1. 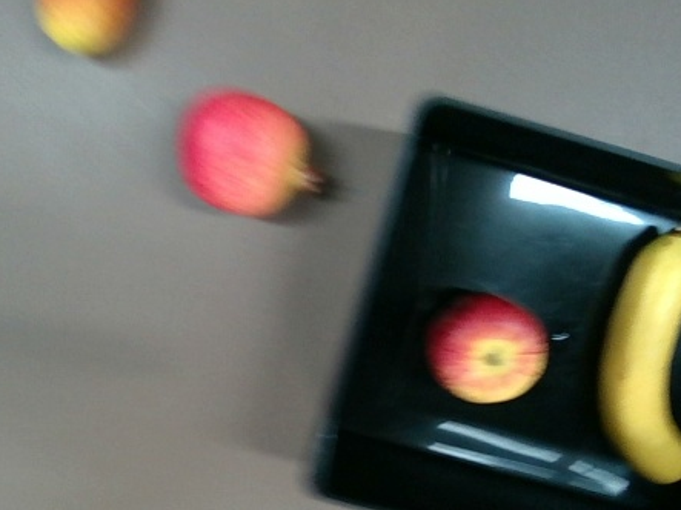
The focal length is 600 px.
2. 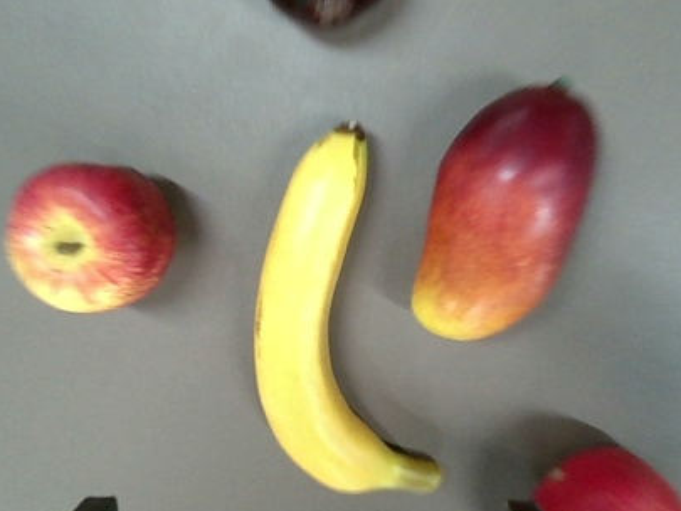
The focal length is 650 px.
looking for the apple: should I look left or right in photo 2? left
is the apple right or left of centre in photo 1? right
